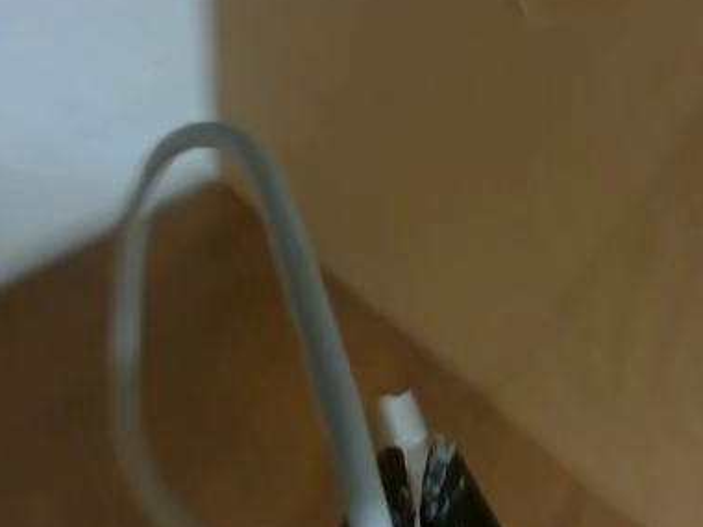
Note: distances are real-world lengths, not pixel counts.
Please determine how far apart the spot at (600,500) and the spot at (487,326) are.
Approx. 0.21 m.
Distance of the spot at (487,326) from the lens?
Approx. 0.53 m.
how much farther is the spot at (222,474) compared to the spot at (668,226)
Approx. 0.16 m.
